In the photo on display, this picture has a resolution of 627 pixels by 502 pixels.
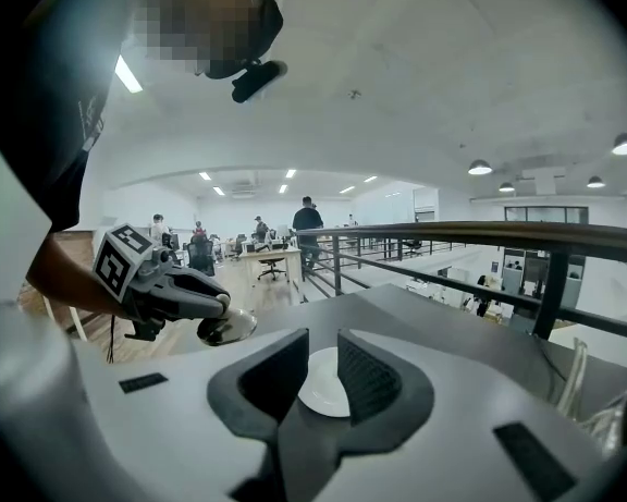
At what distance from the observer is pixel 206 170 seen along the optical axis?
248.8 centimetres

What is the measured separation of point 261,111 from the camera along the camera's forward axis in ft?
7.234

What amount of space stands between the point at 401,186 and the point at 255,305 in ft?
17.874

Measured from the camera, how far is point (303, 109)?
2.305 metres

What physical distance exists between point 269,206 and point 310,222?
12.259ft

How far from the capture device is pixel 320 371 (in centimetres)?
27.1

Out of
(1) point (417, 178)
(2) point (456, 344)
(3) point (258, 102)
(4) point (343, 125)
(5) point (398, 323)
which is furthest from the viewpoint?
(1) point (417, 178)

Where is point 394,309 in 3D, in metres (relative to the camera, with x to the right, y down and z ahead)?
(0.254, 0.187, 0.467)

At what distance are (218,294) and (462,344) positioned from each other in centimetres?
48.6

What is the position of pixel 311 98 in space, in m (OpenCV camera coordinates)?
(-0.065, -2.588, 2.205)

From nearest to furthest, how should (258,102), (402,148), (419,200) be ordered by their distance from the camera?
(258,102)
(402,148)
(419,200)

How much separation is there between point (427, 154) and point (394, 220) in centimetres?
228.7

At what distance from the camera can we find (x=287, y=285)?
3.313 m

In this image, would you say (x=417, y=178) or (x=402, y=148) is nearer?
(x=402, y=148)

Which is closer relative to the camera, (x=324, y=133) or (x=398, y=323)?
(x=398, y=323)

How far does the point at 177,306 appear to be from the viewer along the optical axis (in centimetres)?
17.1

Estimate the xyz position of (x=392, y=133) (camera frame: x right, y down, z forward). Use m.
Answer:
(1.607, -2.457, 2.767)

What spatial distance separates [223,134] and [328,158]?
1.917 metres

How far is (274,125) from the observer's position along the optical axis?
2.386 meters

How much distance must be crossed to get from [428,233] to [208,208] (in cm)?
745.0

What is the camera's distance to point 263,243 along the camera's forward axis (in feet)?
8.217

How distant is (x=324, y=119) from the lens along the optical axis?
8.103 ft

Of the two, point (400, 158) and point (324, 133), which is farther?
point (400, 158)
